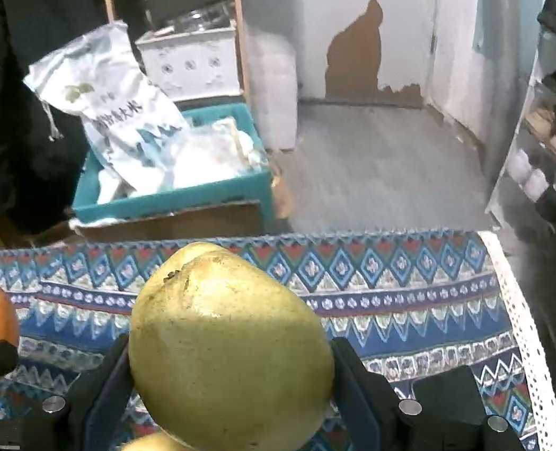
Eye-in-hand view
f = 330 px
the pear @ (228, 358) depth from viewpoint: 0.074m
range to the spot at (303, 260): 0.367m
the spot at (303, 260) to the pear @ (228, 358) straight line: 0.296m
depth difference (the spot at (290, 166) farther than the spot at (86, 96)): 0.715m
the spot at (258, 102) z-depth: 1.090m
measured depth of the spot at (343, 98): 1.593m
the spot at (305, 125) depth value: 1.409m
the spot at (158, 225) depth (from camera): 0.540m
